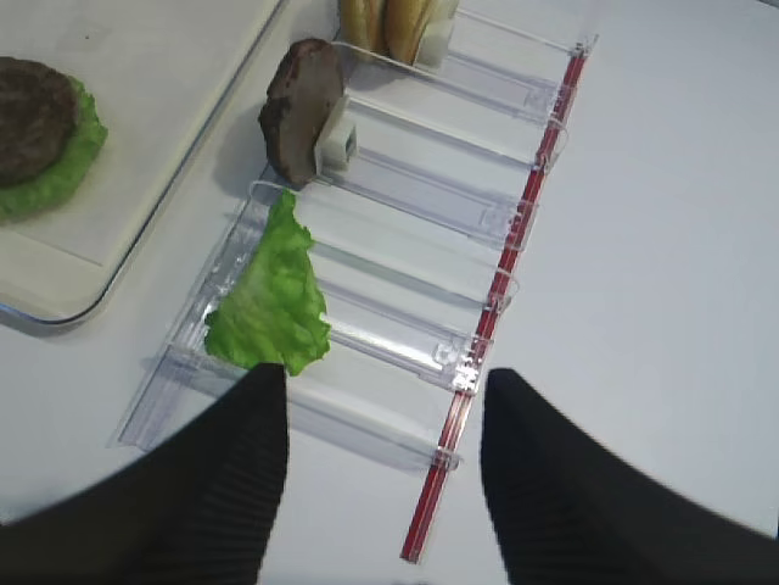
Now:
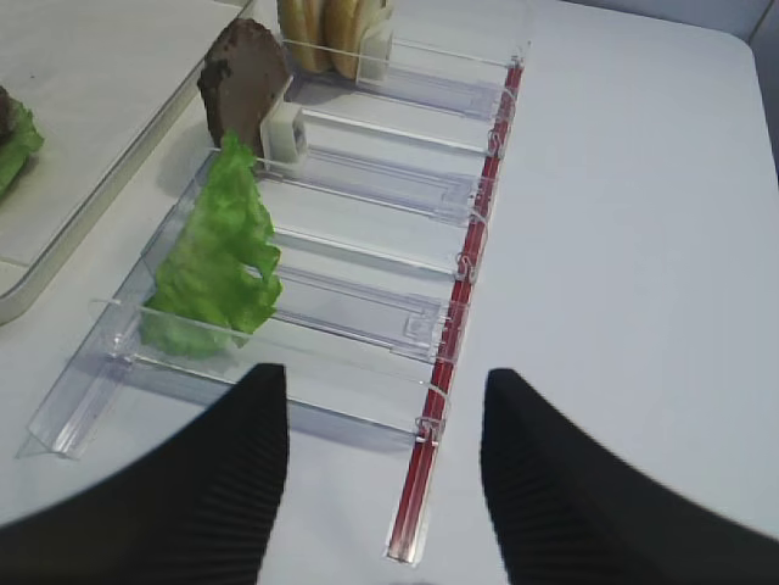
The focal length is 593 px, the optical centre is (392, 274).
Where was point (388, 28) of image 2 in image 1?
[450, 25]
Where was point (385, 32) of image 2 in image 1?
[446, 29]
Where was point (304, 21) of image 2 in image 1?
[365, 23]
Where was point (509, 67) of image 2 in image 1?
[572, 55]
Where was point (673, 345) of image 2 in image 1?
[669, 393]
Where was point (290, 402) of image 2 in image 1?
[329, 418]
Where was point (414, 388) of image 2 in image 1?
[435, 413]
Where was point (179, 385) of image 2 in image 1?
hidden
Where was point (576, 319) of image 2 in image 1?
[586, 359]
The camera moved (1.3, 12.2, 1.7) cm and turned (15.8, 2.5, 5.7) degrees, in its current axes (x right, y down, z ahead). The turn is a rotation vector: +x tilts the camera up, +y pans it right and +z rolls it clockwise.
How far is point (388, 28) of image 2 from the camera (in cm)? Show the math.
Match in image 1: (450, 25)
Lens distortion: small
With the camera's turn undone = (450, 25) rotated by (-15.8, -2.5, -5.7) degrees = (405, 199)
Disparity in y = 199 - 28 = 171 px
Pixels from centre = 199 - 274 = -75 px
Depth = (focal length * move down - pixels from centre * move ahead) / disparity = (593 * 12.2 - (-75) * 1.7) / 171 = (7234.6 - (-127.5)) / 171 = 7362.1 / 171 = 43.1 cm
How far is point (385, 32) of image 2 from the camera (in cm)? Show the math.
Match in image 1: (446, 29)
Lens distortion: small
With the camera's turn undone = (446, 29) rotated by (-15.8, -2.5, -5.7) degrees = (402, 202)
Disparity in y = 202 - 32 = 170 px
Pixels from centre = 202 - 274 = -72 px
Depth = (focal length * move down - pixels from centre * move ahead) / disparity = (593 * 12.2 - (-72) * 1.7) / 170 = (7234.6 - (-122.4)) / 170 = 7357 / 170 = 43.3 cm
